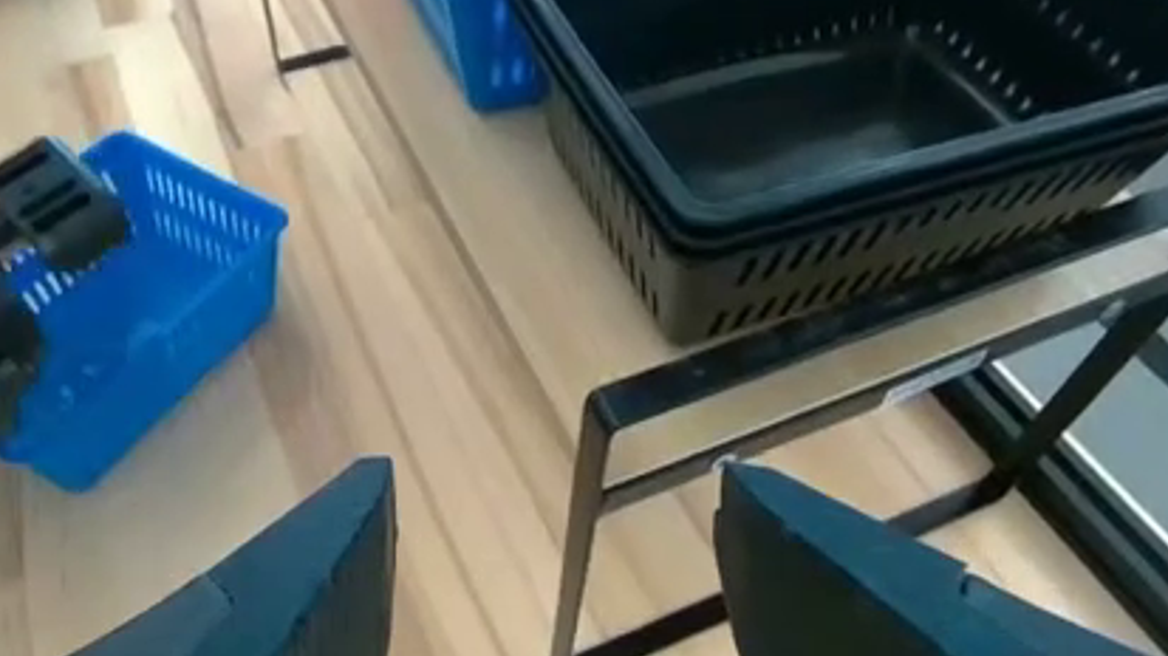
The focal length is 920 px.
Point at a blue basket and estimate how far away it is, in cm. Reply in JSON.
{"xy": [168, 326], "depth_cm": 37.1}
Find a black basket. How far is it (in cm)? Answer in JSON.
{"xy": [878, 63], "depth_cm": 29.6}
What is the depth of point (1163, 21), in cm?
23.1
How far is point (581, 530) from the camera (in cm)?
23.7
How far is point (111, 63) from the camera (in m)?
0.57
